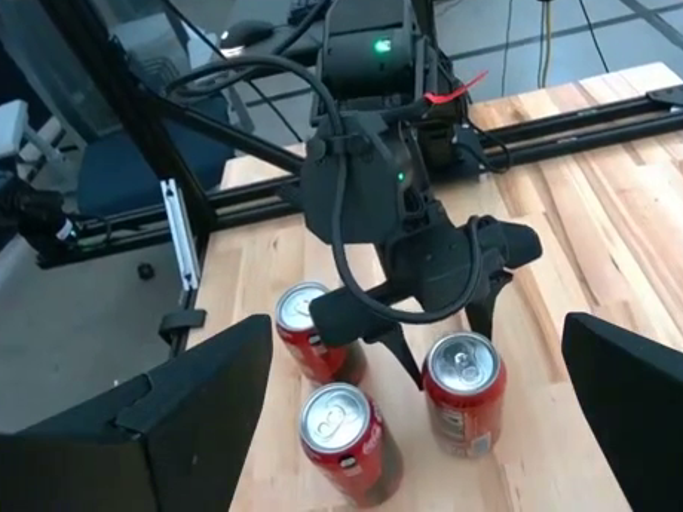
The can at (349, 447) — depth in metres? Tell me briefly.
From the viewpoint of this photo, the can at (349, 447) is 0.342 meters away.

The canned beverage at (462, 371) — depth in metres? Tell me briefly.
From the viewpoint of this photo, the canned beverage at (462, 371) is 0.322 meters away.

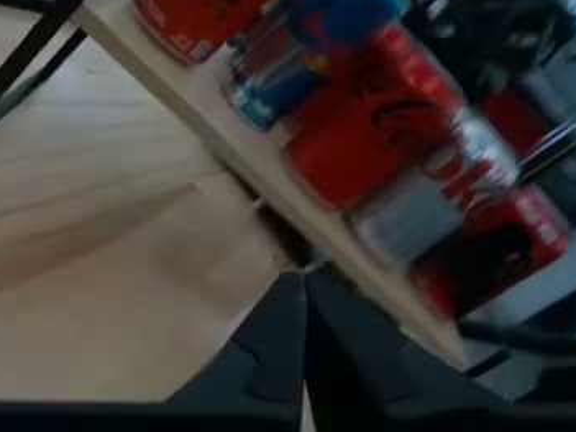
The red cola can at (374, 120) — depth in metres? Tell me briefly.
From the viewpoint of this photo, the red cola can at (374, 120) is 0.359 meters away.

The canned beverage at (425, 202) — depth in metres? Tell me briefly.
From the viewpoint of this photo, the canned beverage at (425, 202) is 0.383 meters away.

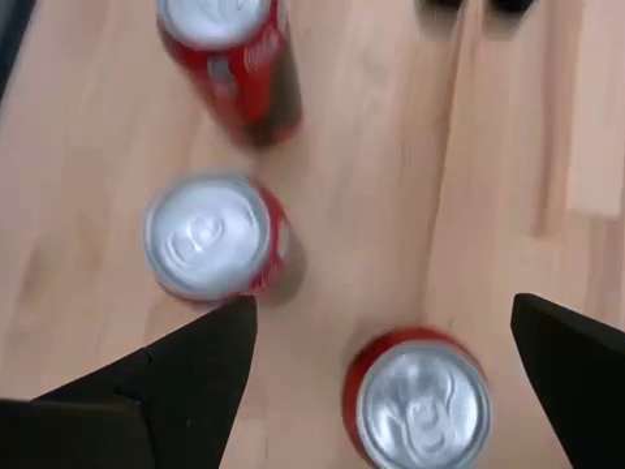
The can at (227, 41) — depth in metres? Tell me briefly.
From the viewpoint of this photo, the can at (227, 41) is 0.197 meters away.

The canned beverage at (215, 229) — depth in metres? Tell me briefly.
From the viewpoint of this photo, the canned beverage at (215, 229) is 0.180 meters away.

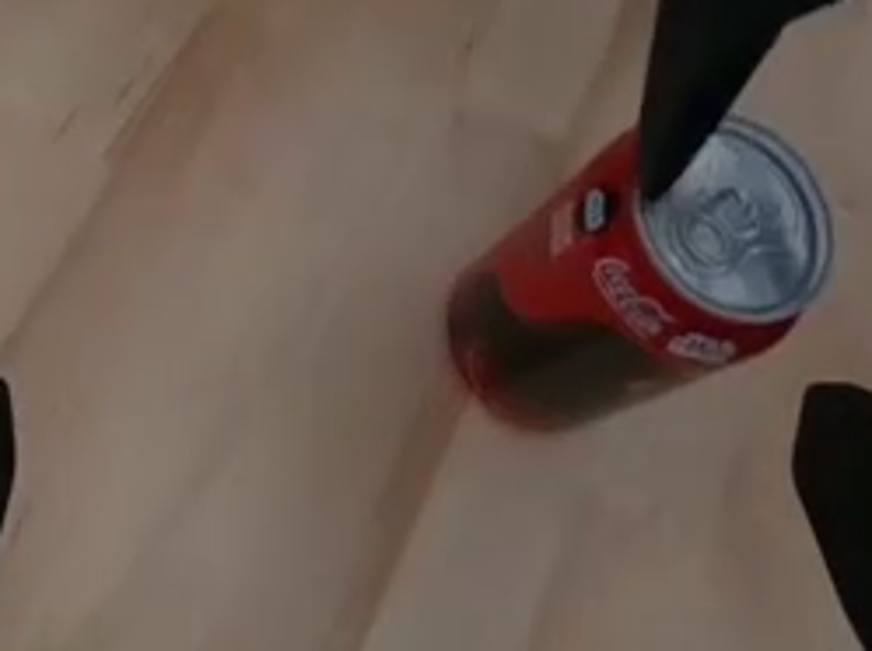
The canned beverage — depth in metres? Tell me briefly.
From the viewpoint of this photo, the canned beverage is 0.274 meters away.

